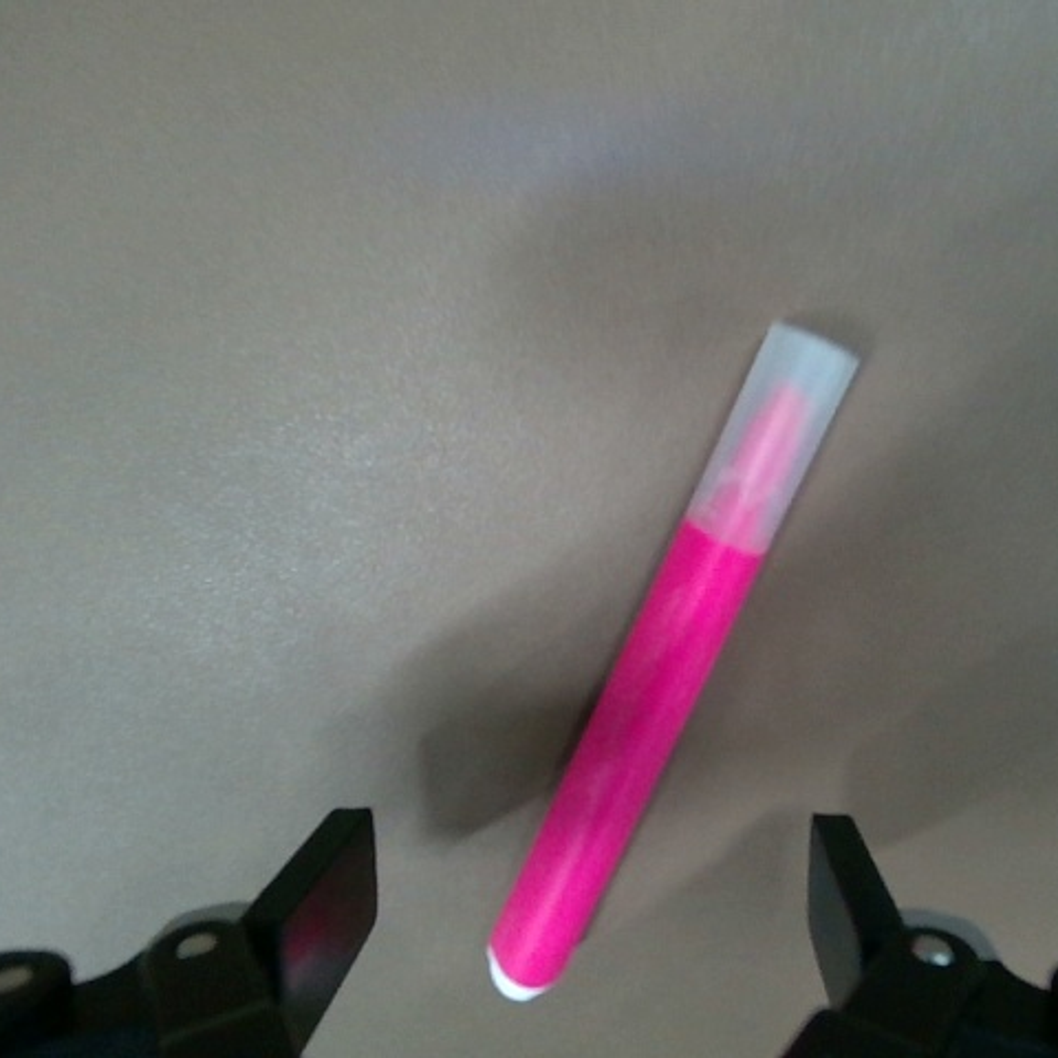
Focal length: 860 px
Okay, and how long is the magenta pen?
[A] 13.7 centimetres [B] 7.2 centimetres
A

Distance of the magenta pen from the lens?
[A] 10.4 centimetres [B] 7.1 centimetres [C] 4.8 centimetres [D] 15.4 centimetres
D

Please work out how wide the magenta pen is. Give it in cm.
1.6 centimetres

